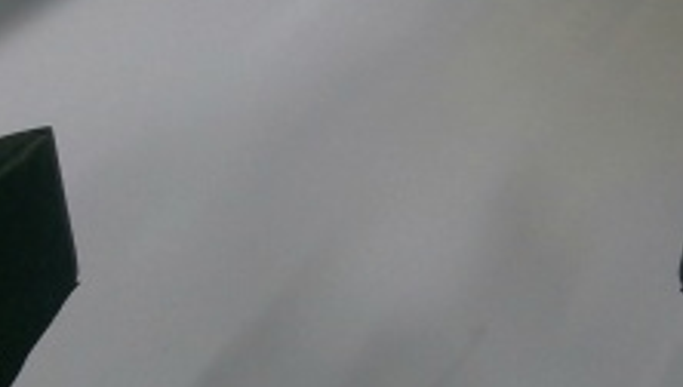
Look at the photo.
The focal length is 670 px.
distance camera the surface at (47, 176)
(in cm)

~9.1 cm

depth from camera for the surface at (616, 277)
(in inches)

~5.6 in

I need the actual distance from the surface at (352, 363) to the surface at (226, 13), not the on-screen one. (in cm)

~10.4 cm

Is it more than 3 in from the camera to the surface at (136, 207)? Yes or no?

yes

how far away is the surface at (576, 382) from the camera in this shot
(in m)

~0.131 m

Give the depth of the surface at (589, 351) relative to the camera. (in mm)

~134 mm

